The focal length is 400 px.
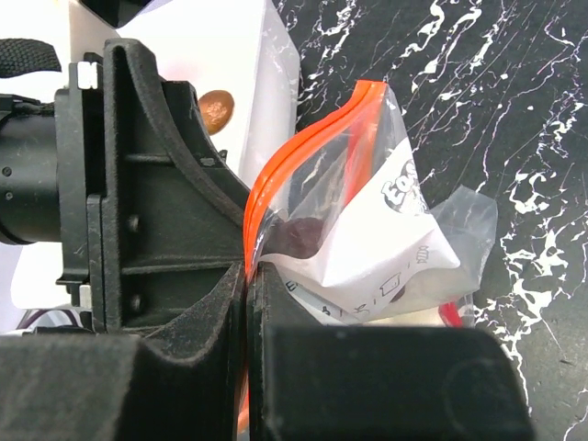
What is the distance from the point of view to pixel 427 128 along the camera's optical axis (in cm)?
43.3

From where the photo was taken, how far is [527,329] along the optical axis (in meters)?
0.32

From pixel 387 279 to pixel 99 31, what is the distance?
5.81 inches

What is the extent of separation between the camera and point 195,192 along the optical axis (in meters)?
0.14

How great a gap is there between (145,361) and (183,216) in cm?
11.0

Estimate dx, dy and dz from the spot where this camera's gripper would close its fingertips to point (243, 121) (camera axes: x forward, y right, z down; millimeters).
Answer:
(214, -29, -109)

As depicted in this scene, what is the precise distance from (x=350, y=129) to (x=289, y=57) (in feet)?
1.30

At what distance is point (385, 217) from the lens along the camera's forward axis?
14.4 centimetres

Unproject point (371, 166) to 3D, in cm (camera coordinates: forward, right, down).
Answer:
(15.0, 2.9, -2.0)

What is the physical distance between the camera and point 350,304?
151mm

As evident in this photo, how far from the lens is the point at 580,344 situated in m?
0.30

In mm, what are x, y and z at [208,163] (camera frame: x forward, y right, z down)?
(148, -32, -22)

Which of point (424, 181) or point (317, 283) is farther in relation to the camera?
point (424, 181)

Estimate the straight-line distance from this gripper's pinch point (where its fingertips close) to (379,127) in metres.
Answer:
0.07

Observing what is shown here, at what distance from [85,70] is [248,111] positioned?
24.0 centimetres

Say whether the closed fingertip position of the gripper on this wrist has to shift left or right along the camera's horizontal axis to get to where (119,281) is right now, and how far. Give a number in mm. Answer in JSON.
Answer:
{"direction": "left", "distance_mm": 42}

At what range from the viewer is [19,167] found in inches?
5.76

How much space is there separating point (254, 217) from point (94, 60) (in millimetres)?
87

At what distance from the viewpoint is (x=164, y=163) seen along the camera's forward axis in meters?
0.14

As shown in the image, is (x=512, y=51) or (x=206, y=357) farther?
(x=512, y=51)

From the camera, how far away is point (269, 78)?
42.9cm

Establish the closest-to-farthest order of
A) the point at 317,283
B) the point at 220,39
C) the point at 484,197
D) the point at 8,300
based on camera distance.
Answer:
the point at 317,283 < the point at 484,197 < the point at 220,39 < the point at 8,300

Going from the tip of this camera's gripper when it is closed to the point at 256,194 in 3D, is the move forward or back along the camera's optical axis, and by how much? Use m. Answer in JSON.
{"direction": "back", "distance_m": 0.021}

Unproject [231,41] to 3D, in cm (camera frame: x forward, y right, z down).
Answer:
(56.7, -9.1, -25.6)

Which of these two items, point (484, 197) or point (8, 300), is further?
point (8, 300)

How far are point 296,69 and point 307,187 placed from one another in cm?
43.4

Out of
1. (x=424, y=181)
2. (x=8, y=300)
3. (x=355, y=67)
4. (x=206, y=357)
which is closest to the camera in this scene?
(x=206, y=357)
